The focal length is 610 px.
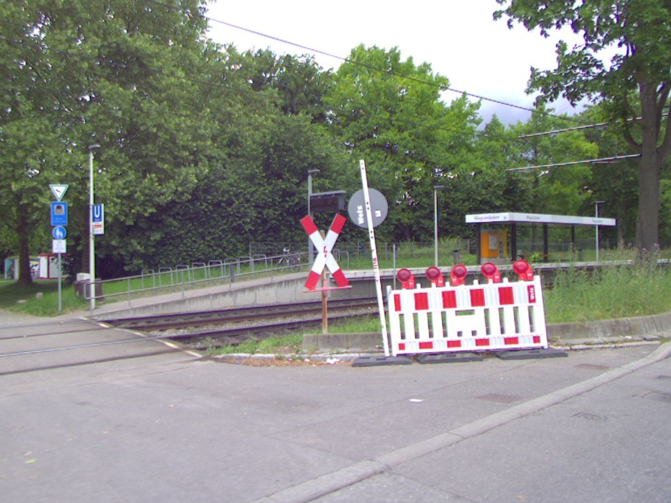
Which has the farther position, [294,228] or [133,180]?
[294,228]

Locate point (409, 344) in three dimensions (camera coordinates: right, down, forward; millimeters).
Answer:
(1042, 1308, 9206)

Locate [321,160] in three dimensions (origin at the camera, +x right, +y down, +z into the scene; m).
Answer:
(-0.75, -4.36, 30.53)

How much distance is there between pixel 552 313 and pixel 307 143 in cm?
2053

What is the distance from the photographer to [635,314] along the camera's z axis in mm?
10185

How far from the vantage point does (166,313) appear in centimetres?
1707

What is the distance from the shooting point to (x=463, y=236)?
147ft

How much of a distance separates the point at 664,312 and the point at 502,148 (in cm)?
4025

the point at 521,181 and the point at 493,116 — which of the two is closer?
the point at 521,181

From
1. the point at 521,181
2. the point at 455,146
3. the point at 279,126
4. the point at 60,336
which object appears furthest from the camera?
the point at 455,146

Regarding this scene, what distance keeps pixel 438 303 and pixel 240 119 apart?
24.9 metres

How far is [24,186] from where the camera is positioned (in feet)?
79.5

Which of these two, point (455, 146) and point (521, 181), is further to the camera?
point (455, 146)

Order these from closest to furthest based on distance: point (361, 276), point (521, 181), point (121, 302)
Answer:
point (121, 302) → point (361, 276) → point (521, 181)

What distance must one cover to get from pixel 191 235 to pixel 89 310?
33.0 ft

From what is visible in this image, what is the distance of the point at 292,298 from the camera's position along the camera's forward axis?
74.9 feet

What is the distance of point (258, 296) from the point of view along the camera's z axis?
21.6 meters

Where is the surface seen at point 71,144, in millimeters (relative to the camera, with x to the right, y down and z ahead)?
(-11902, -4674, 25838)

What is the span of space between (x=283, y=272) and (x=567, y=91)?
1340cm

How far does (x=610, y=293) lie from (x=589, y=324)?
45.5 inches

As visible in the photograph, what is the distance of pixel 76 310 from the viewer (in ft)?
59.7

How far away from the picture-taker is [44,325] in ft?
44.5

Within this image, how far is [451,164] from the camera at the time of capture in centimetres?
4646
